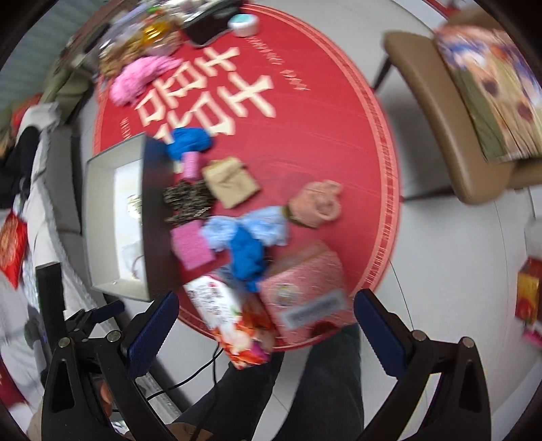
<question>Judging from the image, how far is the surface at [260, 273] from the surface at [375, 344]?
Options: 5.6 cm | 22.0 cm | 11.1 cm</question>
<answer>22.0 cm</answer>
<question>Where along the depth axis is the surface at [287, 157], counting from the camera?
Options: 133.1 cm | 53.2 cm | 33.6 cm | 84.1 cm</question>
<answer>33.6 cm</answer>
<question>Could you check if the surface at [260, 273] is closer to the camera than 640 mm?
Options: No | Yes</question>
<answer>Yes</answer>
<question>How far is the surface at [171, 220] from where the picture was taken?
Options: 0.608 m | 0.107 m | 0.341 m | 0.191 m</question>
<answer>0.341 m</answer>
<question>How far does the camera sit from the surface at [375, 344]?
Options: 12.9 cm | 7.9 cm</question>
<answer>7.9 cm</answer>
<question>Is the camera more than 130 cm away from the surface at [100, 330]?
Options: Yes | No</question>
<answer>No</answer>
